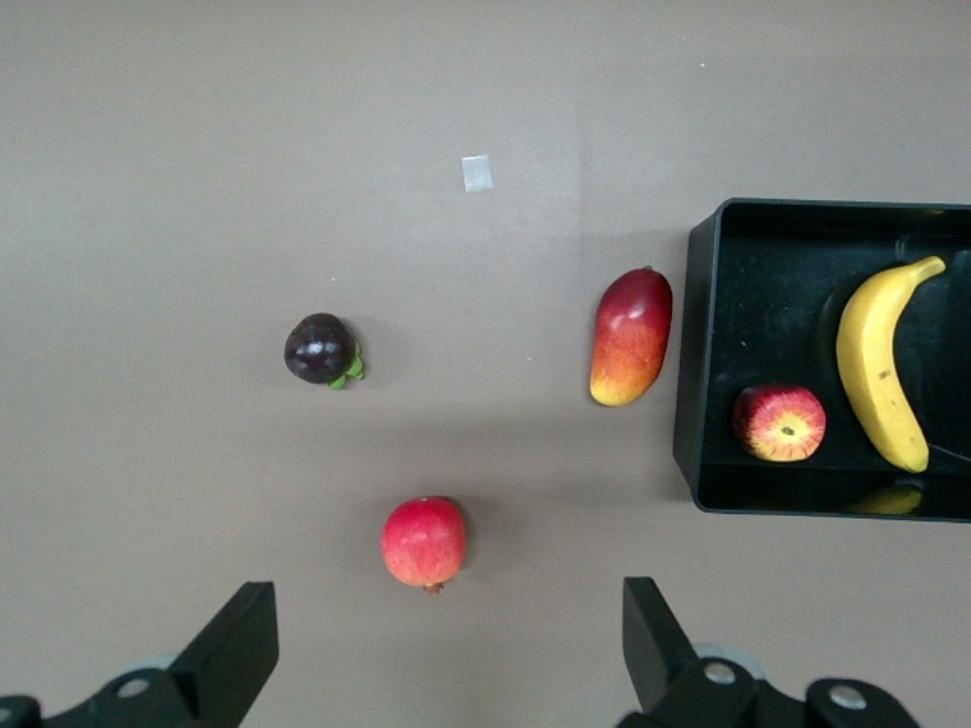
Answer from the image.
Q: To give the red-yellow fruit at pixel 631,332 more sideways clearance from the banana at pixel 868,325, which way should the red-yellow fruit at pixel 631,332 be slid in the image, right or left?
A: left
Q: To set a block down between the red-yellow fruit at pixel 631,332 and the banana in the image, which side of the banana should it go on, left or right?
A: left
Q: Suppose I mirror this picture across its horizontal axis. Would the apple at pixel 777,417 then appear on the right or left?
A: right
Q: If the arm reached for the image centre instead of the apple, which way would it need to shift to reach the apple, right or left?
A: right
